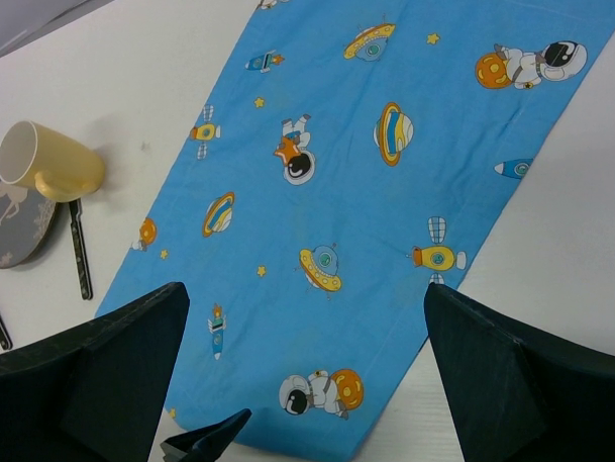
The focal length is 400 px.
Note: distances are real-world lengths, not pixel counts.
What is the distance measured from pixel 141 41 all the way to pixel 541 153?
1.732 feet

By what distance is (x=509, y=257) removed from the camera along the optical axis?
328 mm

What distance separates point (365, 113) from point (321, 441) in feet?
1.038

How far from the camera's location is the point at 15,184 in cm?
46.3

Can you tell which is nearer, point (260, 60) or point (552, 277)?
point (552, 277)

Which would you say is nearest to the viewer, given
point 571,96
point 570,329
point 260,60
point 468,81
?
point 570,329

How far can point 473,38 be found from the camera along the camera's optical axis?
14.46 inches

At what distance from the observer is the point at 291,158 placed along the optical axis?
0.425 meters

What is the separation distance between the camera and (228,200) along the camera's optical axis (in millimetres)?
452

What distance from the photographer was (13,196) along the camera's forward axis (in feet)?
2.018

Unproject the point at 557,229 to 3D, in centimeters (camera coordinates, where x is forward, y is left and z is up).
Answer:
(31.7, -20.0, 0.1)

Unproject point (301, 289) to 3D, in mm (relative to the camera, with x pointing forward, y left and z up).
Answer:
(398, 6, -58)

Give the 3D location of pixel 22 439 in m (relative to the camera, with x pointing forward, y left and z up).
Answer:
(0.064, 0.047, -0.034)

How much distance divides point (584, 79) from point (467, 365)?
327 mm

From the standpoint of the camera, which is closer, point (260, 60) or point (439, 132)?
point (439, 132)

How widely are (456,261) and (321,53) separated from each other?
0.262 m

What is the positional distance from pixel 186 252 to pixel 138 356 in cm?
37.3

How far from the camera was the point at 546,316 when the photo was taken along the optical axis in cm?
31.1

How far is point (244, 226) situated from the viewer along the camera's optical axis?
0.437 m

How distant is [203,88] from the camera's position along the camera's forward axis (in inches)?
19.52

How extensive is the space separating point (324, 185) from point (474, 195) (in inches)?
5.56

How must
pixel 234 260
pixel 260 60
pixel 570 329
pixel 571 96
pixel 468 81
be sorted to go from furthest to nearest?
pixel 260 60
pixel 234 260
pixel 468 81
pixel 571 96
pixel 570 329

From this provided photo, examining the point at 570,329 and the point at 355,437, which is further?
the point at 355,437
